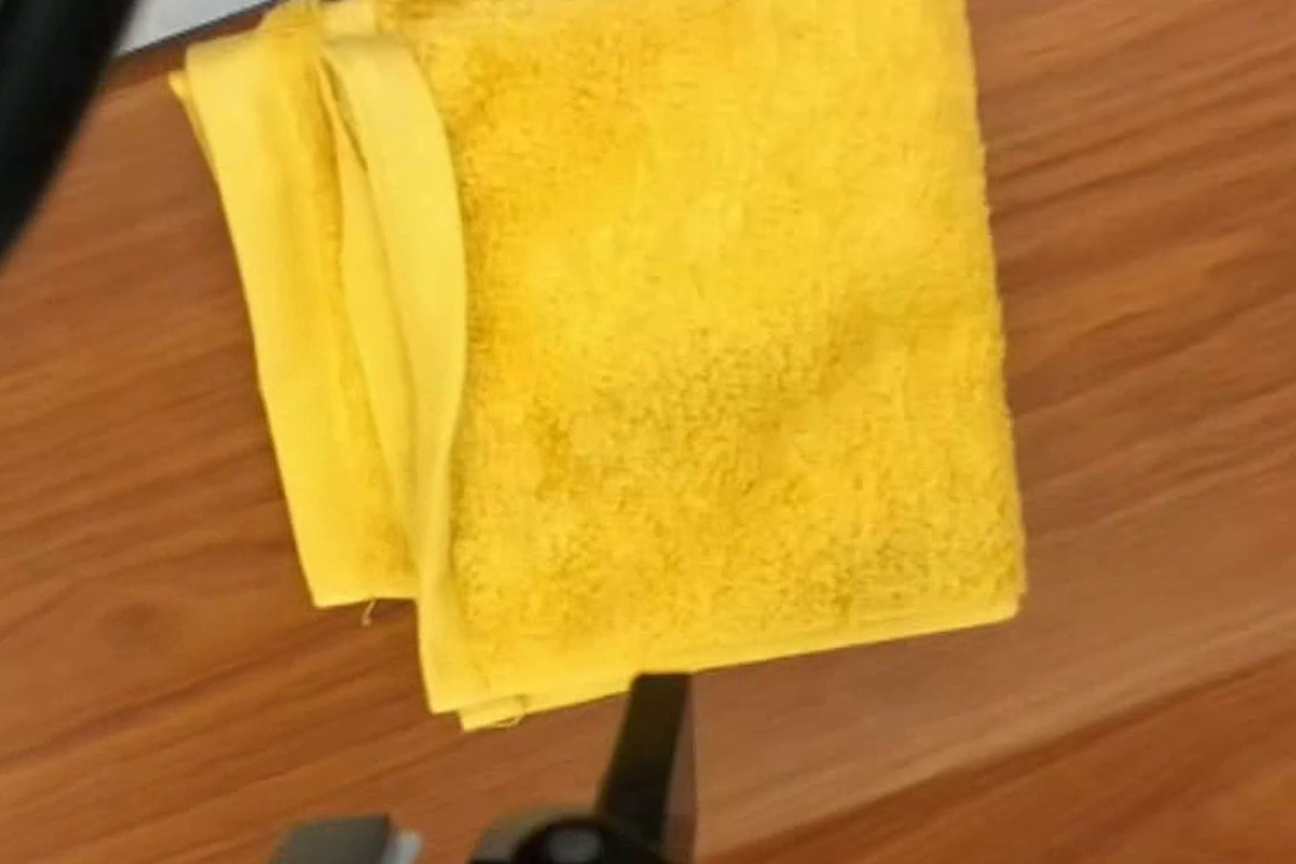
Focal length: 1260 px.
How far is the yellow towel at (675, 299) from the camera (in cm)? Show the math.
True size ≈ 17.0 cm
Edge pixels: (262, 385), (987, 236)
Apparent size = √((987 - 262)² + (385 - 236)²) = 740 px
Depth = focal length × true size / apparent size = 1260 × 17.0 / 740 = 28.9 cm
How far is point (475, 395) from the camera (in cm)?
29.3
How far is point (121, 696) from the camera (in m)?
0.314
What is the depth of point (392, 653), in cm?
32.0
